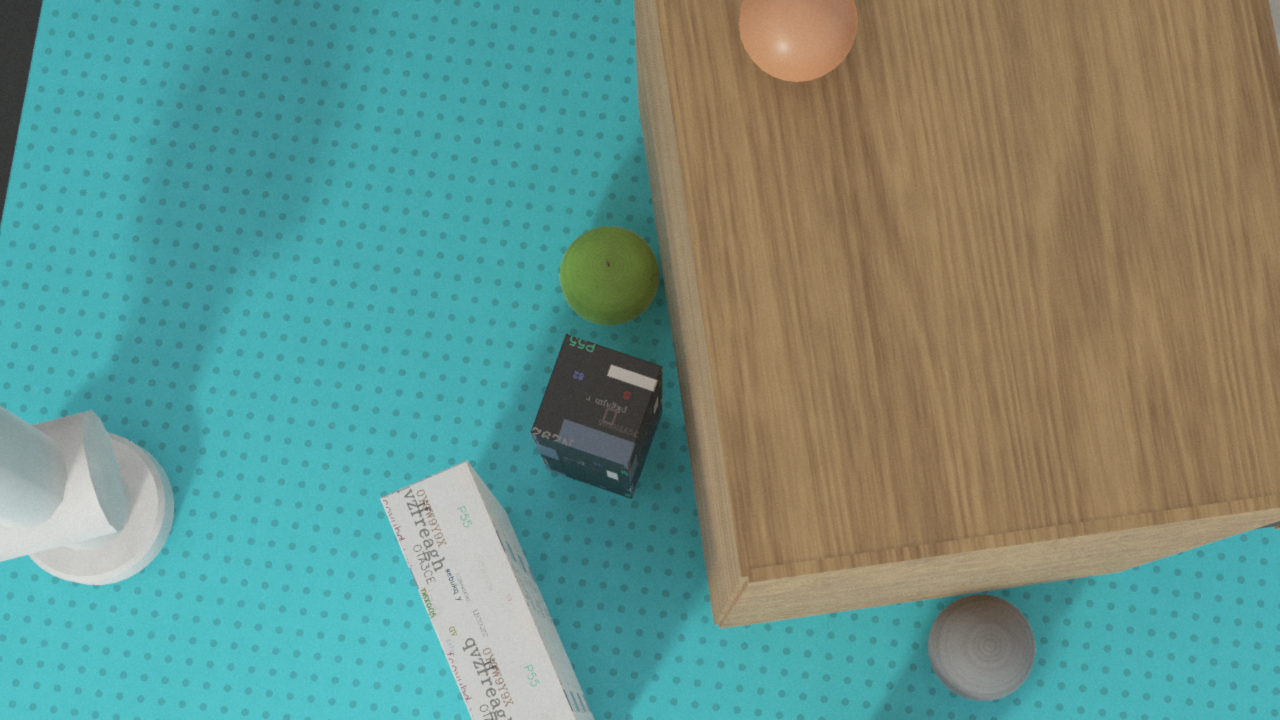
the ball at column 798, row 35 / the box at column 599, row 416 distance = 389 millimeters
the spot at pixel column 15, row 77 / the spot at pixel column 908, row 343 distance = 1766 millimeters
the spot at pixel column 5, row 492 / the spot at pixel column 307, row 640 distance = 310 millimeters
